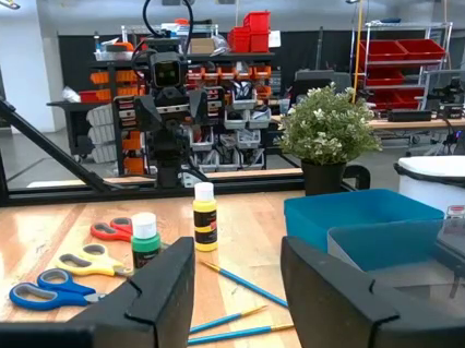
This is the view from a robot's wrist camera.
Say the move that gets the fingers lined up with the yellow plastic-handled scissors.
Answer: 16.3 centimeters to the left / 20.8 centimeters down
Please estimate the fingertips' distance from the bottle located at x=204, y=205.
Answer: Approximately 38.7 centimeters
From the fingertips, how far forward (along the gripper axis) is the cap located at x=143, y=219?
Answer: Approximately 26.1 centimeters
From the tips of the fingers, how far forward along the approach axis is the yellow plastic-handled scissors?
Answer: Approximately 32.6 centimeters
Looking at the image, is the cap located at x=143, y=219 situated on the gripper's left or right?
Answer: Left
